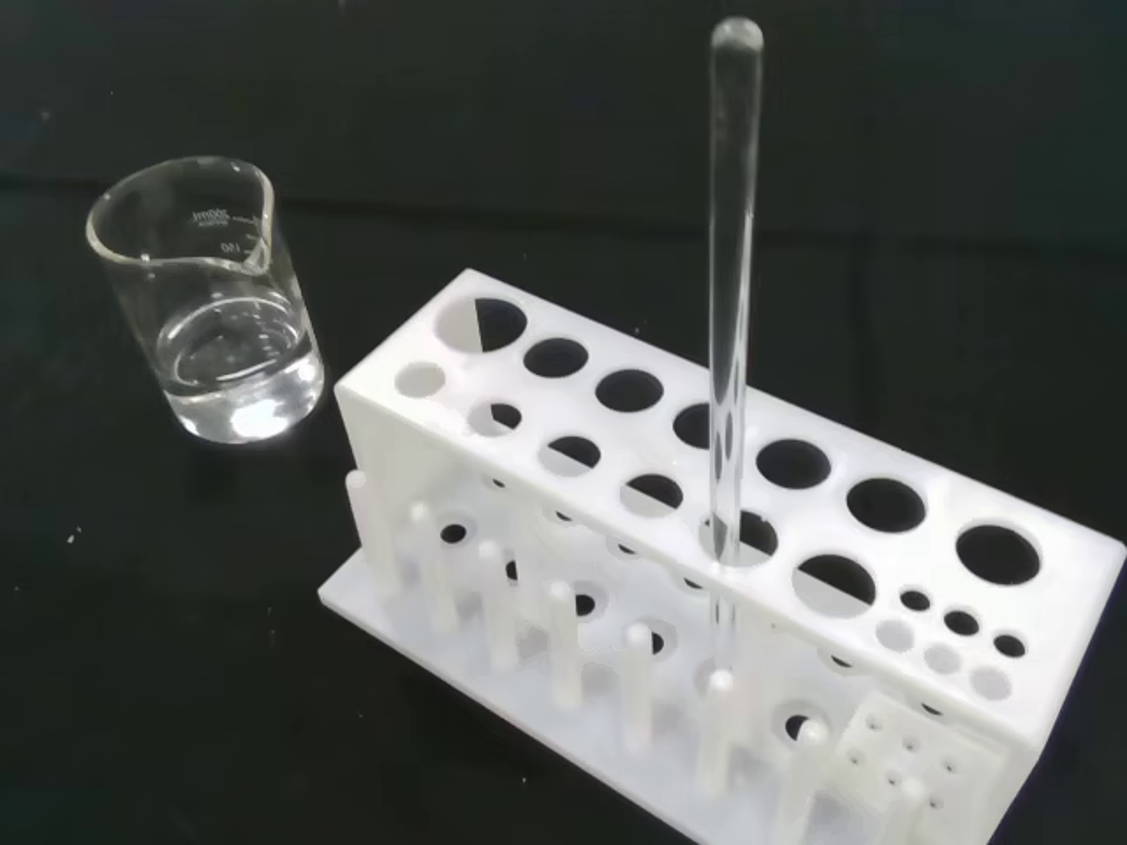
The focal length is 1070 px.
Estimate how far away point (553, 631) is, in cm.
32.3
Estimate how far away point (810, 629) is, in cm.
27.5
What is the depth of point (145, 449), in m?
0.453
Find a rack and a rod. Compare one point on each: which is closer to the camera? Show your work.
Rack: pixel (581, 509), depth ≈ 30.7 cm
Rod: pixel (731, 317), depth ≈ 21.4 cm
Comparison: 21.4 < 30.7
Closer: rod
